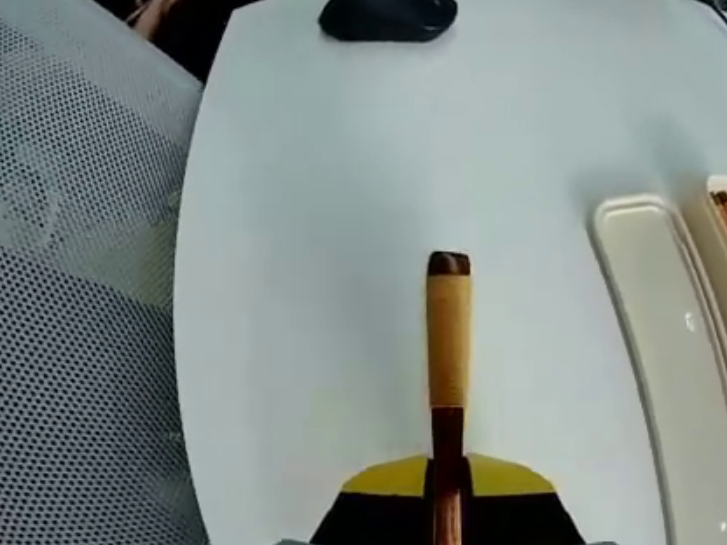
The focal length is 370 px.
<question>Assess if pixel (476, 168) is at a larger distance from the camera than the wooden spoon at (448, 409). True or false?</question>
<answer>true</answer>
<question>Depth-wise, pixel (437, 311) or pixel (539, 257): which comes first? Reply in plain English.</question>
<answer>The nearer one is pixel (437, 311).</answer>
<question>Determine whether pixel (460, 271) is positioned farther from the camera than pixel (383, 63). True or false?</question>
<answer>false</answer>
